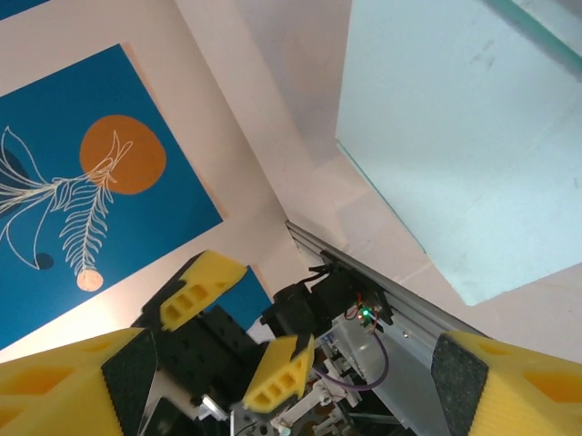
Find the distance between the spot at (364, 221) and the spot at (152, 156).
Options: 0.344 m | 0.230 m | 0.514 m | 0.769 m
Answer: 0.514 m
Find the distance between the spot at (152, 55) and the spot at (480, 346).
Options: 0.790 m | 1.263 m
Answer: 0.790 m
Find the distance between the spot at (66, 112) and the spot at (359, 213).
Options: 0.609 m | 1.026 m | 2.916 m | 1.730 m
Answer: 0.609 m
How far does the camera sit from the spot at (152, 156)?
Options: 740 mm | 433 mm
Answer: 740 mm
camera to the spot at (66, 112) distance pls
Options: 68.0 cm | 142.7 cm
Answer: 68.0 cm
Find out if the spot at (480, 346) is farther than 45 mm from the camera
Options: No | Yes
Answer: Yes
